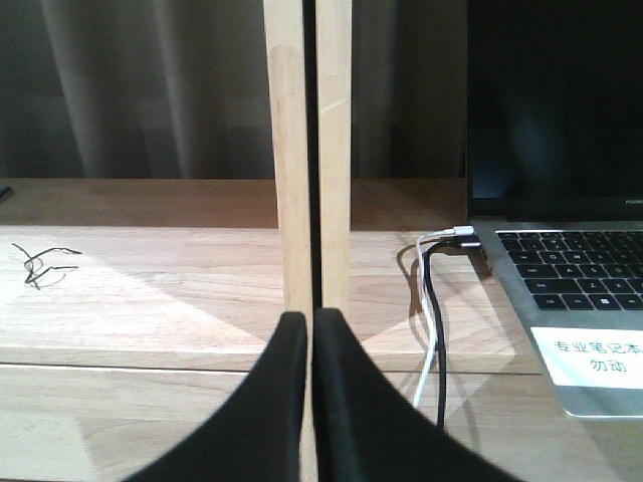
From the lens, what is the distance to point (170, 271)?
0.426 m

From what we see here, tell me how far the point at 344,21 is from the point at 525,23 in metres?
0.290

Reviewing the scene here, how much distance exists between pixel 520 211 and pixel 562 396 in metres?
0.217

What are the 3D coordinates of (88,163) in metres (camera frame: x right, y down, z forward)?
(-0.301, -0.077, 0.679)

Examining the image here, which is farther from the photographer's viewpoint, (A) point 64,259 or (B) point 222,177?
(B) point 222,177

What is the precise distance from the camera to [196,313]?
376 mm

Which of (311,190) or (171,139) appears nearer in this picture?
(311,190)

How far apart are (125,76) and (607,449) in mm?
636

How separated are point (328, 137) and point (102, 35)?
47.0 cm

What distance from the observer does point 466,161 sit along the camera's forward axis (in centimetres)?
47.0

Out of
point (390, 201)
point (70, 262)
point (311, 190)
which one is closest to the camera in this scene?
point (311, 190)

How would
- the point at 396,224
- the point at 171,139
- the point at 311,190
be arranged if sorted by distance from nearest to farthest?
1. the point at 311,190
2. the point at 396,224
3. the point at 171,139

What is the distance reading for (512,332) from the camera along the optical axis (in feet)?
1.147

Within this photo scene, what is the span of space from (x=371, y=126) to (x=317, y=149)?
1.231ft

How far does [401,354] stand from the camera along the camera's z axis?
0.338 meters

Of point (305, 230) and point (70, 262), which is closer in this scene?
point (305, 230)

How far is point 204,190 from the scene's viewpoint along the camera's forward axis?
1.909 feet

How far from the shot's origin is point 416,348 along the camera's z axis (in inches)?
13.37

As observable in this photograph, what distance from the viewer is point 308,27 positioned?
0.246 metres

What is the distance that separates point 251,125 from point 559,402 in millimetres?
503

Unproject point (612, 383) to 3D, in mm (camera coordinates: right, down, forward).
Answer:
(178, 96, 295)

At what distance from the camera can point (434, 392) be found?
345mm

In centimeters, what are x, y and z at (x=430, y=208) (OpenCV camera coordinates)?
(12.6, -1.2, 52.1)
